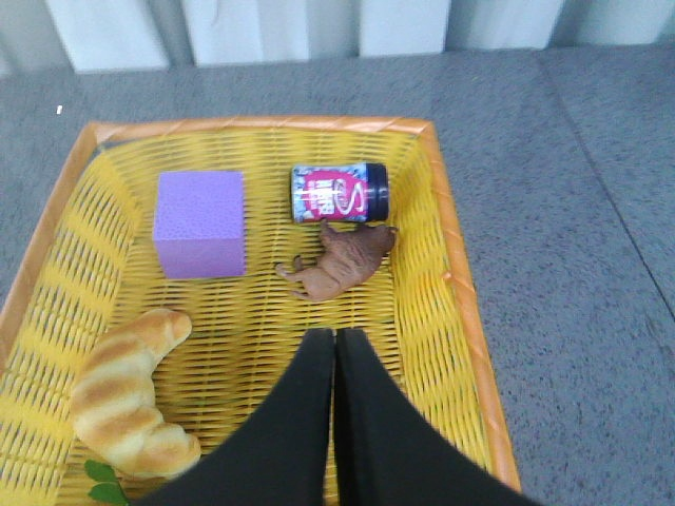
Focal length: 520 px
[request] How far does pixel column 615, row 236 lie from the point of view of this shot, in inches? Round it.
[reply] ~18 inches
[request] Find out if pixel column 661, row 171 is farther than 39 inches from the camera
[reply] No
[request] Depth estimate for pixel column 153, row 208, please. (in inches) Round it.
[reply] ~17 inches
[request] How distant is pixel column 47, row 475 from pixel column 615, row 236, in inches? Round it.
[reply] ~18 inches
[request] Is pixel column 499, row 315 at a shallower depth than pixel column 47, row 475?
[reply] No
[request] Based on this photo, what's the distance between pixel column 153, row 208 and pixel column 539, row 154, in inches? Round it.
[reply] ~14 inches
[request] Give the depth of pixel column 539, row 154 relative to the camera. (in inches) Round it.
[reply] ~20 inches
